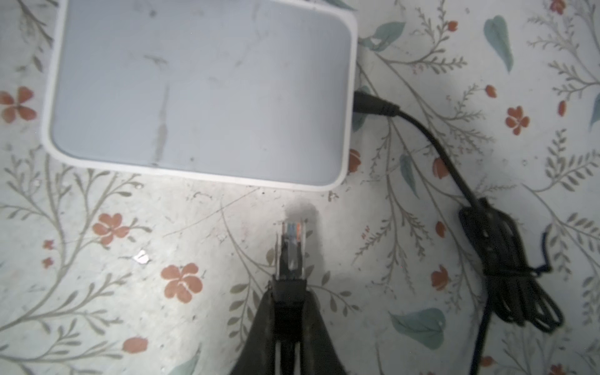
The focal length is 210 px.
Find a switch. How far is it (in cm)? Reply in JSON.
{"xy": [201, 90], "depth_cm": 7.7}
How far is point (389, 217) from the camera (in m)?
0.11
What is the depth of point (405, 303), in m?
0.11
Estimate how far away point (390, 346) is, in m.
0.11
